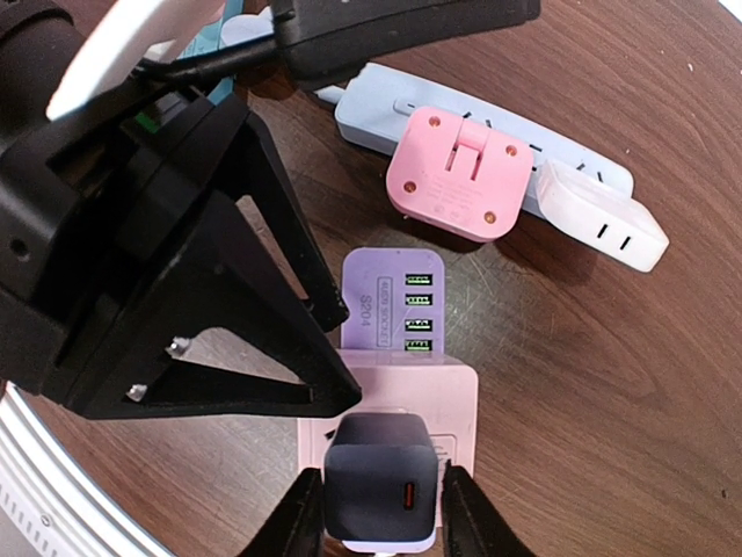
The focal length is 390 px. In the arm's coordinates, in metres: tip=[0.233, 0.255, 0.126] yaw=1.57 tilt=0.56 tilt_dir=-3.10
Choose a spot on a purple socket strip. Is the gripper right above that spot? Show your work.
Purple socket strip: at (392, 287)
Going straight down, the gripper lands at: (382, 486)
Error right in the picture ≈ 0.003 m
Error up in the picture ≈ 0.062 m
Picture right, in the arm's axes = (cos(yaw), sin(yaw)) = (cos(1.57), sin(1.57)) = (0.001, 1.000)
Picture up, in the arm's axes = (-sin(yaw), cos(yaw)) = (-1.000, 0.001)
Move = error right * picture right + error up * picture up = 0.003 * (0.001, 1.000) + 0.062 * (-1.000, 0.001) = (-0.062, 0.003) m
Goal = tip + move = (0.233, 0.255) + (-0.062, 0.003) = (0.171, 0.258) m
Length of the move = sqrt((-0.062)^2 + 0.003^2) = 0.062 m
Lined up (within 0.02 m)? 0.062 >= 0.02, so no
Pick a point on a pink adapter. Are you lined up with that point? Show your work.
Pink adapter: at (459, 174)
Going straight down, the gripper lands at: (382, 486)
Error right in the picture ≈ 0.037 m
Error up in the picture ≈ 0.112 m
Picture right, in the arm's axes = (cos(yaw), sin(yaw)) = (cos(1.57), sin(1.57)) = (0.001, 1.000)
Picture up, in the arm's axes = (-sin(yaw), cos(yaw)) = (-1.000, 0.001)
Move = error right * picture right + error up * picture up = 0.037 * (0.001, 1.000) + 0.112 * (-1.000, 0.001) = (-0.112, 0.037) m
Goal = tip + move = (0.233, 0.255) + (-0.112, 0.037) = (0.121, 0.292) m
Length of the move = sqrt((-0.112)^2 + 0.037^2) = 0.118 m
Lined up (within 0.02 m)? 0.118 >= 0.02, so no
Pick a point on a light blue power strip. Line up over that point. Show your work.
Light blue power strip: at (206, 41)
Going straight down, the gripper lands at: (382, 486)
Error right in the picture ≈ -0.109 m
Error up in the picture ≈ 0.220 m
Picture right, in the arm's axes = (cos(yaw), sin(yaw)) = (cos(1.57), sin(1.57)) = (0.001, 1.000)
Picture up, in the arm's axes = (-sin(yaw), cos(yaw)) = (-1.000, 0.001)
Move = error right * picture right + error up * picture up = -0.109 * (0.001, 1.000) + 0.220 * (-1.000, 0.001) = (-0.220, -0.109) m
Goal = tip + move = (0.233, 0.255) + (-0.220, -0.109) = (0.013, 0.146) m
Length of the move = sqrt((-0.220)^2 + (-0.109)^2) = 0.246 m
Lined up before the move (within 0.02 m)? 0.246 >= 0.02, so no
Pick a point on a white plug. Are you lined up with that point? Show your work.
White plug: at (586, 209)
Going straight down, the gripper lands at: (382, 486)
Error right in the picture ≈ 0.083 m
Error up in the picture ≈ 0.085 m
Picture right, in the arm's axes = (cos(yaw), sin(yaw)) = (cos(1.57), sin(1.57)) = (0.001, 1.000)
Picture up, in the arm's axes = (-sin(yaw), cos(yaw)) = (-1.000, 0.001)
Move = error right * picture right + error up * picture up = 0.083 * (0.001, 1.000) + 0.085 * (-1.000, 0.001) = (-0.085, 0.083) m
Goal = tip + move = (0.233, 0.255) + (-0.085, 0.083) = (0.148, 0.338) m
Length of the move = sqrt((-0.085)^2 + 0.083^2) = 0.119 m
Lined up (within 0.02 m)? 0.119 >= 0.02, so no
